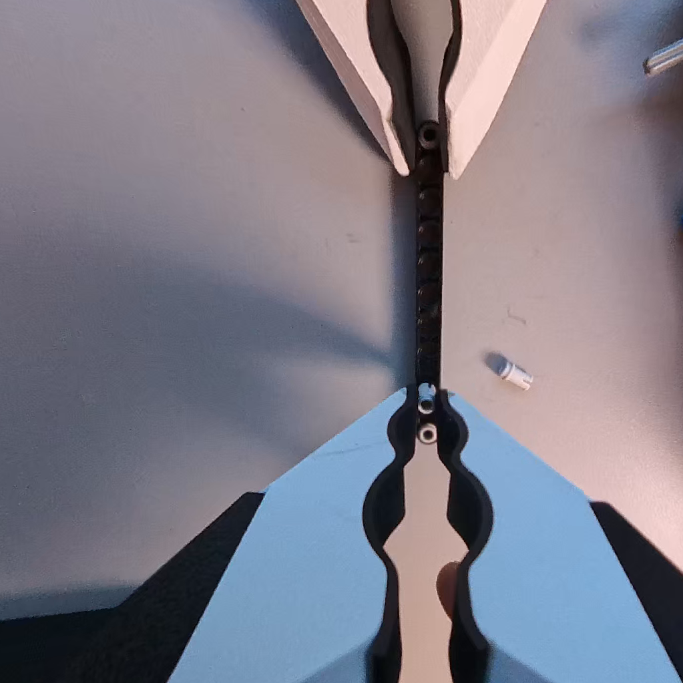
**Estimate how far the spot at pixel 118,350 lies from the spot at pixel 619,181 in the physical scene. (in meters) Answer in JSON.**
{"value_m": 0.156}

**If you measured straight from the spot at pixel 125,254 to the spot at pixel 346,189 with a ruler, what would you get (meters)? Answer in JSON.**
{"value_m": 0.067}

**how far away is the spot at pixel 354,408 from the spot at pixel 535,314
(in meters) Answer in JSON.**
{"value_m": 0.063}

